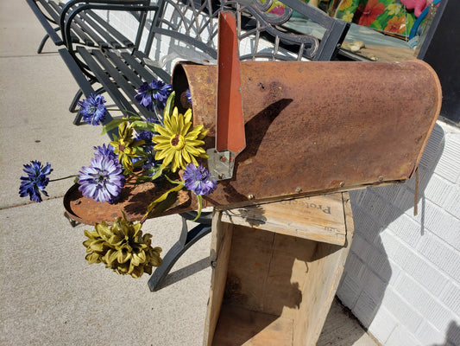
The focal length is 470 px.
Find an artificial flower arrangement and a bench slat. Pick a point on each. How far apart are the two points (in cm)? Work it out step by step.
Artificial flower arrangement: pixel (133, 166), depth: about 86.2 cm
Bench slat: pixel (121, 78), depth: about 180.5 cm
Offset across the image: about 42.2 cm
Depth offset = 180.5 - 86.2 = 94.3 cm
Total distance = sqrt(offset across the image^2 + depth offset^2) = sqrt(42.2^2 + 94.3^2) = 103.3 cm
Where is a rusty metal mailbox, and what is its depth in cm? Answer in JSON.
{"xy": [320, 124], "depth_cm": 91.0}
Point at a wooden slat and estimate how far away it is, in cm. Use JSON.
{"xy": [296, 218], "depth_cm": 96.3}
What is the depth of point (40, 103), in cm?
234.0
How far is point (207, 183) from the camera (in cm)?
81.3
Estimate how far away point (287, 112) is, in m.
0.887
